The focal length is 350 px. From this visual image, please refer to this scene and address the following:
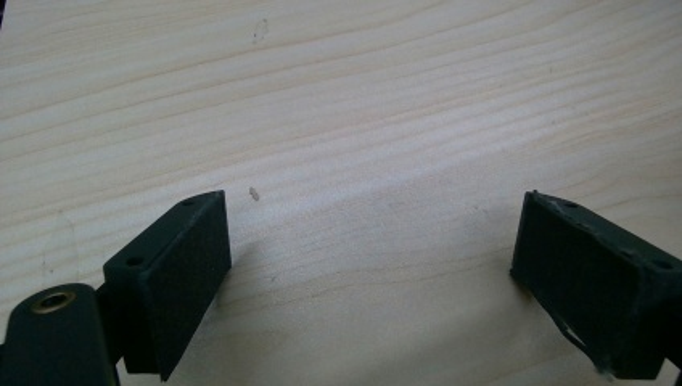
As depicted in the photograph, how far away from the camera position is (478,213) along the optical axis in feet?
0.36

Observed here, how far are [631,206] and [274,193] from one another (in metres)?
0.11

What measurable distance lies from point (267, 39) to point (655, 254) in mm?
147

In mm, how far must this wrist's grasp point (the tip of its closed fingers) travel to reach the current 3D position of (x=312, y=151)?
30

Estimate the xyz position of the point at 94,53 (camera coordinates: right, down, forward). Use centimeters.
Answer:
(-10.7, -6.1, 15.1)

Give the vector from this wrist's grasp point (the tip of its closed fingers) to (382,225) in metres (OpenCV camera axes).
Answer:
(0.003, 0.003, -0.006)

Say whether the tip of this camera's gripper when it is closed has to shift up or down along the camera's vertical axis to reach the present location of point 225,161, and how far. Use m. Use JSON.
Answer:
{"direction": "up", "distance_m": 0.018}

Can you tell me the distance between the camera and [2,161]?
12.5cm

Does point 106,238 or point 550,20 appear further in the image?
point 550,20

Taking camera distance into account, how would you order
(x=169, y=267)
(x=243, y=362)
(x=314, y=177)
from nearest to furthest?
(x=169, y=267)
(x=243, y=362)
(x=314, y=177)

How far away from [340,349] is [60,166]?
11.6cm

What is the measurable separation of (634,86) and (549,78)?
1.21 inches

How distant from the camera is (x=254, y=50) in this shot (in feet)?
0.48

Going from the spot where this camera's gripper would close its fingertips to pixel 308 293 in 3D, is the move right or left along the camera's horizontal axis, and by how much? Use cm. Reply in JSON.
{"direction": "left", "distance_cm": 1.9}

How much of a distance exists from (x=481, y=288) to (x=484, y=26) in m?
0.12

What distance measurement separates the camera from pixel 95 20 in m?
0.16

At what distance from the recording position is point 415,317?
0.311 ft

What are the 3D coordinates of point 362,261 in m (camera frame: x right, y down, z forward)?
(0.006, 0.020, 0.103)

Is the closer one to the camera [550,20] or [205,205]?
[205,205]

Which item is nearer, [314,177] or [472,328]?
[472,328]

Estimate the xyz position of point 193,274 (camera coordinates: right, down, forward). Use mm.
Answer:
(-31, 17, 74)

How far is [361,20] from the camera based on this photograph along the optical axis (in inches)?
6.10

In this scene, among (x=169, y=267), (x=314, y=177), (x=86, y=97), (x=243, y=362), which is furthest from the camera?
(x=86, y=97)

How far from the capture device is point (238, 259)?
4.11 inches

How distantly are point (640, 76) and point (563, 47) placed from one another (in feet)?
0.10

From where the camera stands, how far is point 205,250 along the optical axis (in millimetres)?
78

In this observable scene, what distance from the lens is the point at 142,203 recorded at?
114mm
